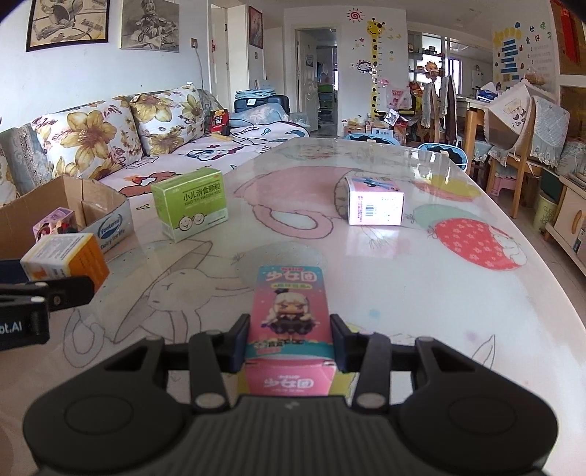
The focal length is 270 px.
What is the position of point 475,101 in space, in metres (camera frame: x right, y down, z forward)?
(1.245, -1.055, 1.311)

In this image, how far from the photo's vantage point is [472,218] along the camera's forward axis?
34.6cm

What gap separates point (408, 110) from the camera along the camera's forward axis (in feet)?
10.34

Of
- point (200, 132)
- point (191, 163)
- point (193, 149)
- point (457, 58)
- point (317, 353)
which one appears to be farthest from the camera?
point (457, 58)

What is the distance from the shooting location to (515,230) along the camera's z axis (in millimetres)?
312

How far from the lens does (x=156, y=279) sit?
0.24 m

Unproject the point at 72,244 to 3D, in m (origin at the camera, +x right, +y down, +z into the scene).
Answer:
(-0.135, -0.008, 0.127)

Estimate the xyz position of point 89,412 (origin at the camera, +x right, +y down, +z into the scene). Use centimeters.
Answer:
(-4.5, 3.5, 4.1)

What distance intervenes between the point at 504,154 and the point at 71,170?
234.7 cm

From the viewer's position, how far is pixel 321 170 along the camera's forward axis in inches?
21.43

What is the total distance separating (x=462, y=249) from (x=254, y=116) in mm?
1712

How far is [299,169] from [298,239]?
301 mm

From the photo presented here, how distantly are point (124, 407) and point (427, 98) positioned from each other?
2.75 metres

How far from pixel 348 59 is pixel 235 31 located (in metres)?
1.79

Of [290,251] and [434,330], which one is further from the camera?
[290,251]

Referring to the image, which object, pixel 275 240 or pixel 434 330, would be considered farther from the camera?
pixel 275 240

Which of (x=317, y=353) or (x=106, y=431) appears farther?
(x=317, y=353)

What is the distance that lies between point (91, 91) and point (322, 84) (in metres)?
4.37

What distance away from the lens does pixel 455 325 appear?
0.18 m

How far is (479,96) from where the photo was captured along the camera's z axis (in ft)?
4.26

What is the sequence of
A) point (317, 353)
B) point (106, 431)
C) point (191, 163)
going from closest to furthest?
point (106, 431), point (317, 353), point (191, 163)

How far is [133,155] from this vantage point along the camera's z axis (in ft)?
3.26

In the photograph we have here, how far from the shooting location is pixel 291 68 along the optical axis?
3282 mm
